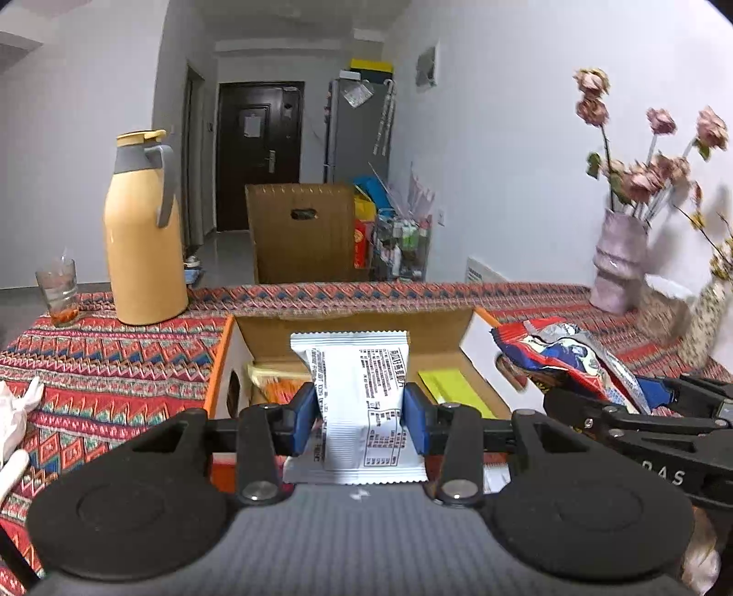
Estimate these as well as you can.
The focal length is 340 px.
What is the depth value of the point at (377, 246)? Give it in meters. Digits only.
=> 2.285
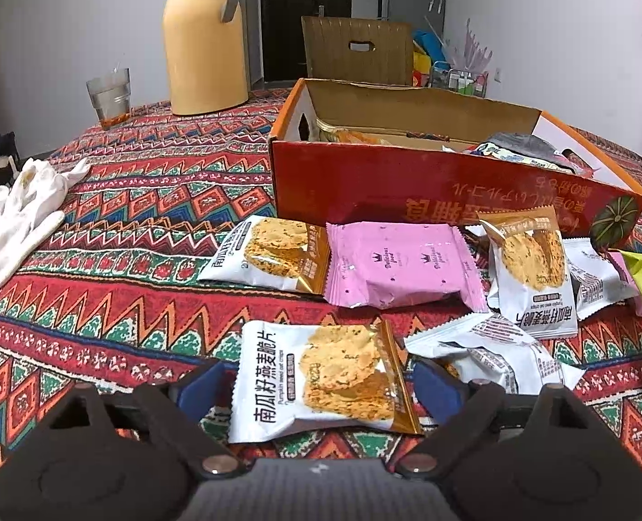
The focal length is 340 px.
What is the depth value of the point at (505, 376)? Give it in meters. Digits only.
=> 0.112
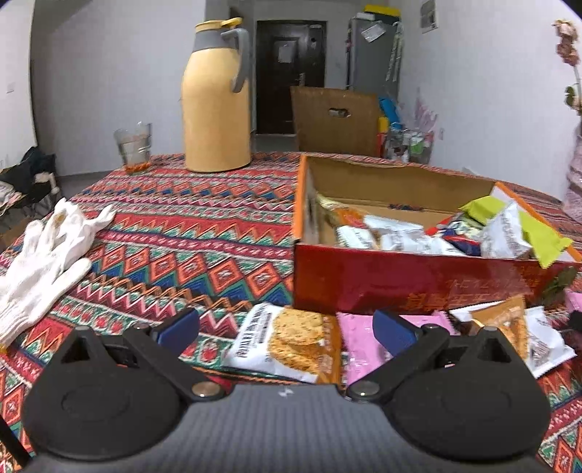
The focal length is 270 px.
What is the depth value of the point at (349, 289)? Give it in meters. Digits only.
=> 0.190
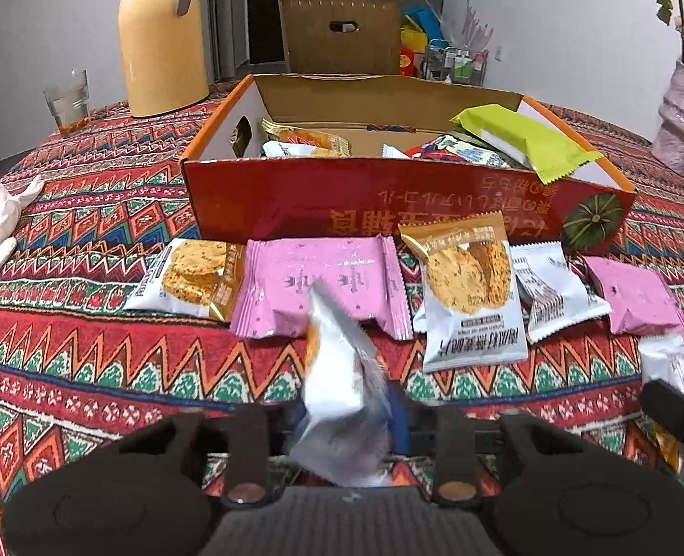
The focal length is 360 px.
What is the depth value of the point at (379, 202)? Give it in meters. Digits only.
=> 0.215
